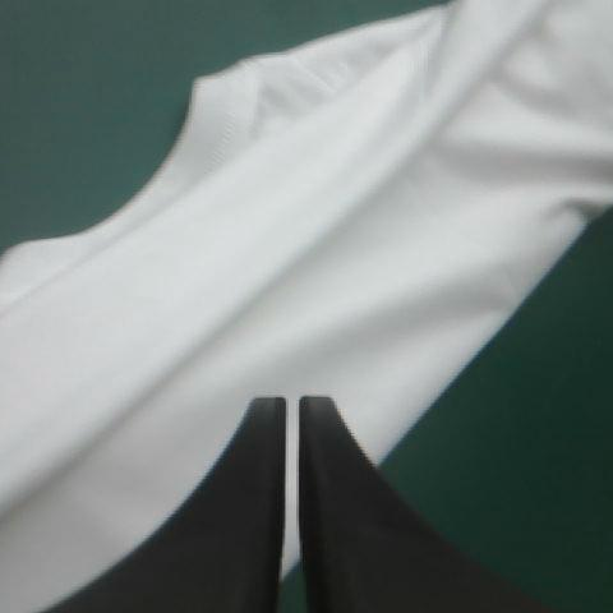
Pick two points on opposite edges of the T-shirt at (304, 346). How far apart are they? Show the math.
Physical size ≈ 15.0 cm
Endpoints: (158, 172), (391, 449)
Size in pixels = √((391 − 158)² + (449 − 172)²) = 362 px
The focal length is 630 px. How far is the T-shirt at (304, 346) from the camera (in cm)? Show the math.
Depth = focal length × physical size / size in pixels = 630 × 15.0 / 362 = 26.1 cm
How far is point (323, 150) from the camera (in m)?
0.277
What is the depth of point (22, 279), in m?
0.233
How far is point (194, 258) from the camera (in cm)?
24.8
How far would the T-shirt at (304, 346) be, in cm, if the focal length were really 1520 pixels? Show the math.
Depth = focal length × physical size / size in pixels = 1520 × 15.0 / 362 = 63.0 cm
